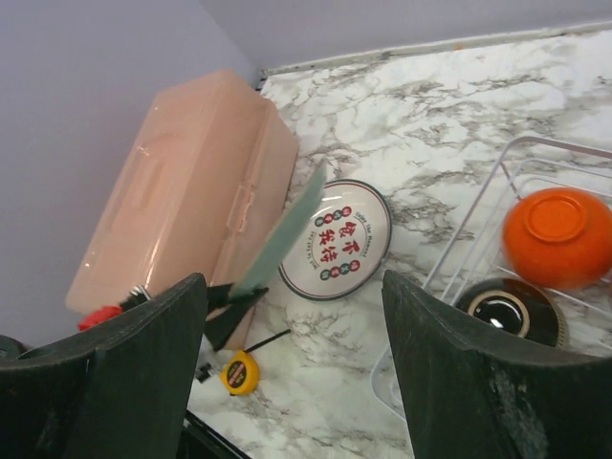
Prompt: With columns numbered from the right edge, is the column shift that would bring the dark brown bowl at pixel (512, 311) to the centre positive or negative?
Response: positive

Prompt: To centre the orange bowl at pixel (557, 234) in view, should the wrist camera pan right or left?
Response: right

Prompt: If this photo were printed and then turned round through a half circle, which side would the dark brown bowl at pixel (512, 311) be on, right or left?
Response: left

